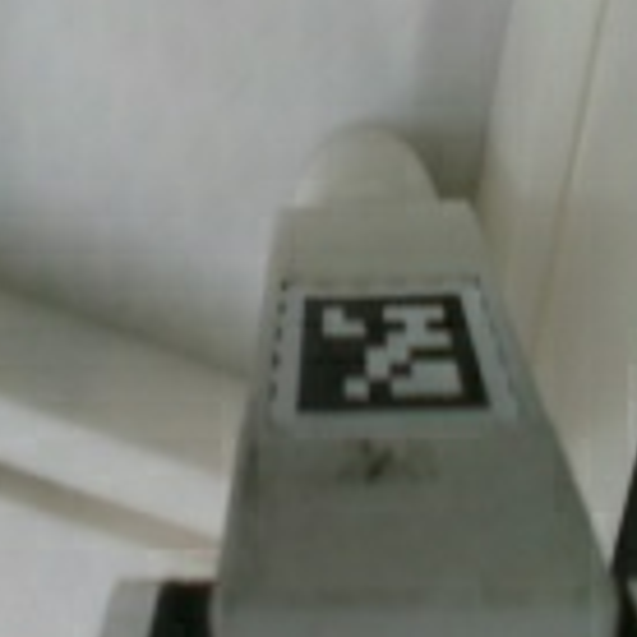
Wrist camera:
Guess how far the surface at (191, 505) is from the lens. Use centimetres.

12.2 cm

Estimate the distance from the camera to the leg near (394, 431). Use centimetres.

7.3 cm

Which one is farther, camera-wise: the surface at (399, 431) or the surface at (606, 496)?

the surface at (606, 496)

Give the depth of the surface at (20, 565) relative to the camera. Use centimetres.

12.5 cm

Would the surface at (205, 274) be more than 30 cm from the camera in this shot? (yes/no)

no

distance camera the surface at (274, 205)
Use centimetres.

13.8 cm

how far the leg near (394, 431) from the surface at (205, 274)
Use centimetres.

7.5 cm

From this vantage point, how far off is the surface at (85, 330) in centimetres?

13.9 cm

